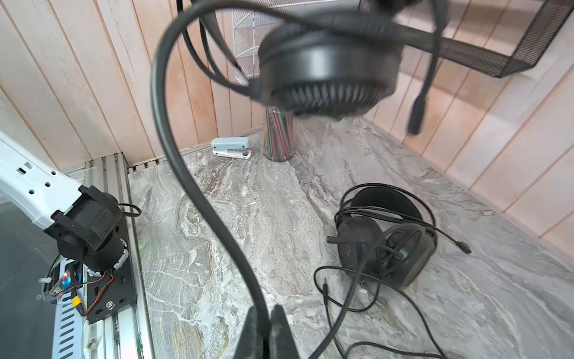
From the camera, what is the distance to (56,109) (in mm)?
502

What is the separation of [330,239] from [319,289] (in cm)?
12.3

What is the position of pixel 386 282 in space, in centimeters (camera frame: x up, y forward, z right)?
(-15.1, 39.8, 15.4)

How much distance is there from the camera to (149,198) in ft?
1.74

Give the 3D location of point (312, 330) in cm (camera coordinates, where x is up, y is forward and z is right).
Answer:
(-21.8, 37.8, 3.6)

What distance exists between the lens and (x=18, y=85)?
44.4cm

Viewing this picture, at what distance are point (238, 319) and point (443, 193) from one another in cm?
52.5

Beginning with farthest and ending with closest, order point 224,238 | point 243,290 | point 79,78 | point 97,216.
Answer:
1. point 79,78
2. point 243,290
3. point 97,216
4. point 224,238

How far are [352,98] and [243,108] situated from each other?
0.64 metres

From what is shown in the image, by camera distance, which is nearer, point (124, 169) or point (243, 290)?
point (243, 290)

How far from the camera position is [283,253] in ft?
1.52

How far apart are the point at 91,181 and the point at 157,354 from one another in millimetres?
429

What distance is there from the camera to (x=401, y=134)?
2.496 feet

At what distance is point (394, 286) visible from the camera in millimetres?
410

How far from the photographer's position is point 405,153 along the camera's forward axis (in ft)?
2.30

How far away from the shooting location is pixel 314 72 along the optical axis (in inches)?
6.14

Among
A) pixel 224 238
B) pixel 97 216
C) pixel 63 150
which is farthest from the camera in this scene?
pixel 63 150

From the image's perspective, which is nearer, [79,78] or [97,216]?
[97,216]

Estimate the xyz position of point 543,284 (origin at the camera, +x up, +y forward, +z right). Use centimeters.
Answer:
(-17.0, 46.7, 44.0)

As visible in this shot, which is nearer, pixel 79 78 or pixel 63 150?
pixel 79 78

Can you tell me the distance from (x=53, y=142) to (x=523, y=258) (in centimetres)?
102.5

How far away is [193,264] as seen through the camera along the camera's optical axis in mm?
432

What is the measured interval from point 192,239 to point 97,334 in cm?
19.3
